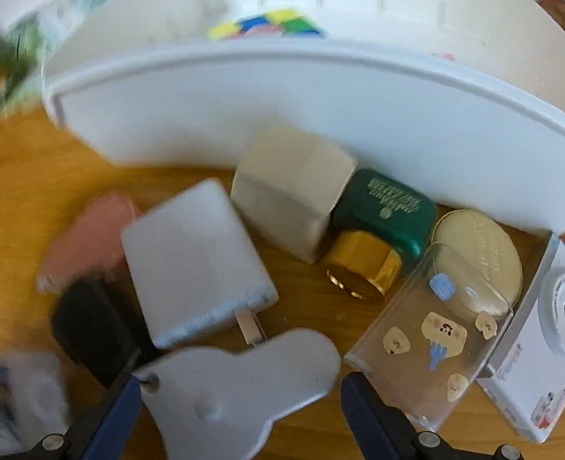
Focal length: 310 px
How far off is the spot at pixel (205, 171) from whoever took this picture? In centimetres, please.
Answer:
17.5
Check whether the distance from the camera to the spot at pixel (383, 85) is below 6.7 cm. Answer yes or no.
Answer:
no
What's the distance to the spot at pixel (147, 135) from the camera position? In centimetres, please.
Answer:
15.2
Tell me the distance between the camera and the spot at pixel (329, 200). In centimetres, please.
Answer:
10.4
What's the camera's distance to the spot at pixel (180, 353)? In centimetres, please.
Answer:
10.8
Compare the spot at pixel (81, 104) with the spot at pixel (447, 388): which one is closer to the camera?
Answer:
spot at pixel (447, 388)
What's the straight distance from the spot at pixel (383, 85) over to the spot at pixel (147, 135)? In centimetres, please.
Answer:
11.9
